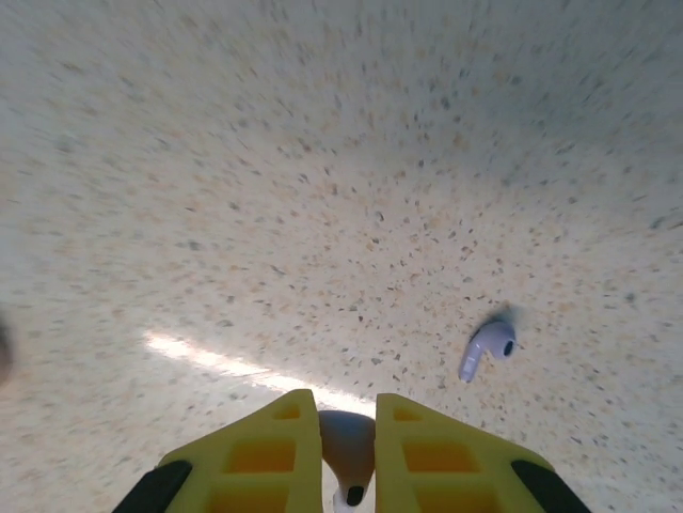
Question: Less than 5.2 in between the lens and point column 423, row 460? Yes or no?
Answer: yes

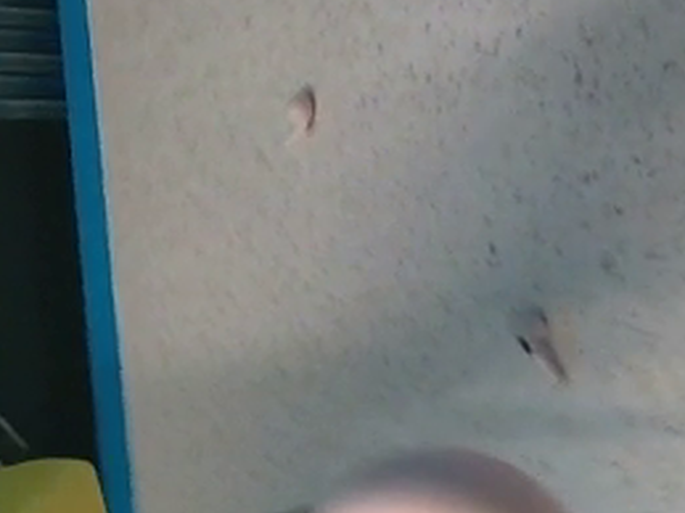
Question: Less than 60 in between the lens and point column 268, row 509? Yes or no?
Answer: yes

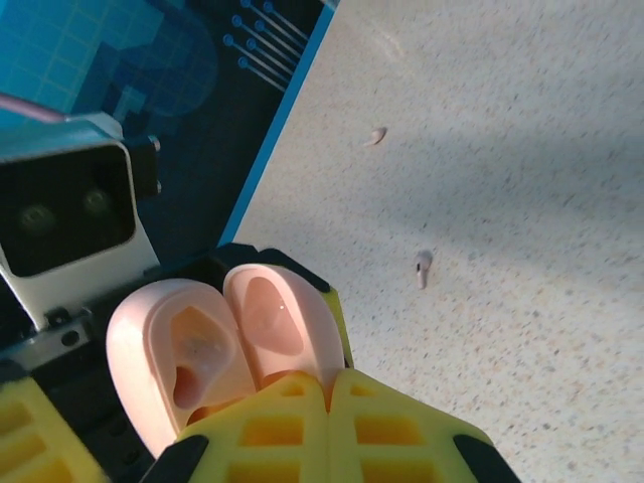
Question: Less than 40 in between the lens and point column 375, row 222? Yes or no?
Answer: yes

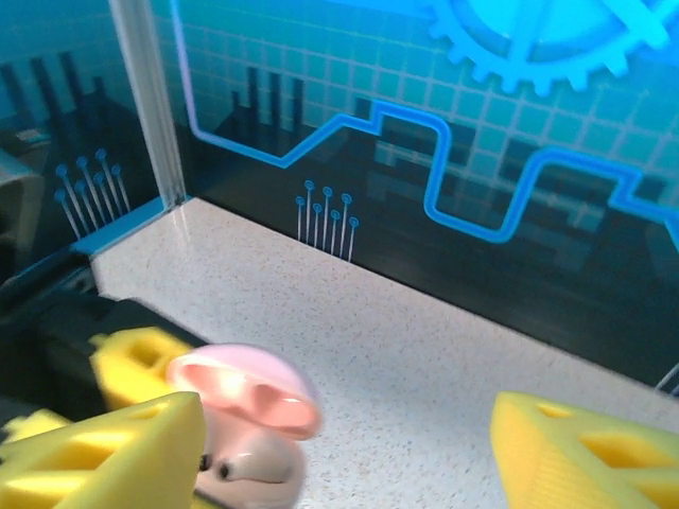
Question: Less than 10 in between the lens and point column 359, row 296? Yes or no?
Answer: no

